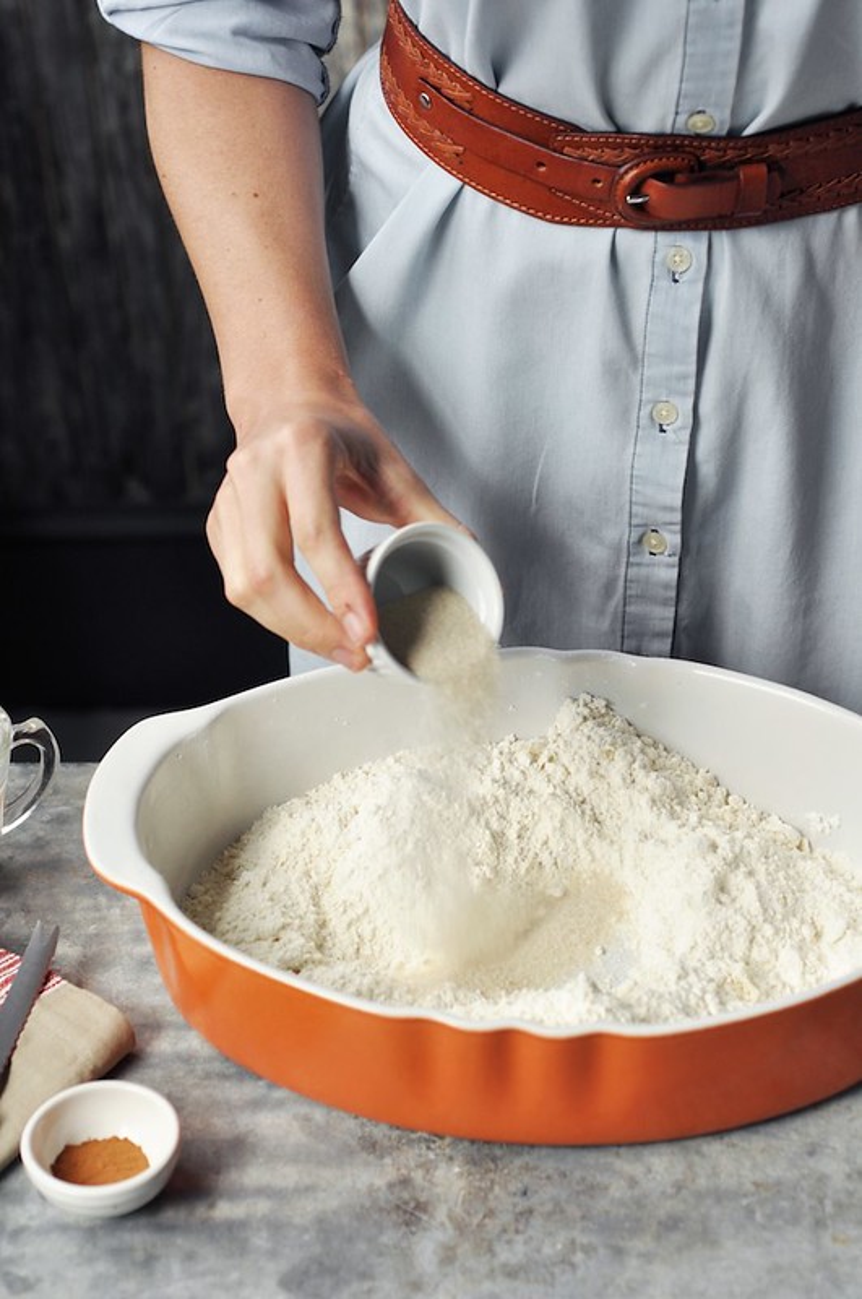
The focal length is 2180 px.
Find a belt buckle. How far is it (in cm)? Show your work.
Position in the image: (692, 192)
Edge pixels: (612, 194), (780, 189)
Span in pixels = sqrt((780 - 612)^2 + (194 - 189)^2) = 168 px
Physical span: about 8.2 cm
Distance = focal length * physical span / span in pixels = 2180 * 8.2 / 168 = 106.4 cm
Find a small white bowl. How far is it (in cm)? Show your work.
Position in the image: (101, 1124)
Edge pixels: (21, 1160), (179, 1127)
Span in pixels = sqrt((179 - 21)^2 + (1160 - 1127)^2) = 161 px
Physical span: about 6.6 cm
Distance = focal length * physical span / span in pixels = 2180 * 6.6 / 161 = 89.4 cm
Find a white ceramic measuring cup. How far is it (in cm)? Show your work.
Position in the image: (432, 569)
Edge pixels: (372, 590), (494, 567)
Span in pixels = sqrt((494 - 372)^2 + (590 - 567)^2) = 124 px
Physical span: about 5.7 cm
Distance = focal length * physical span / span in pixels = 2180 * 5.7 / 124 = 100.2 cm
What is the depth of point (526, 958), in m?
1.02
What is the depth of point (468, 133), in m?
1.10
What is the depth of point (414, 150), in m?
1.15
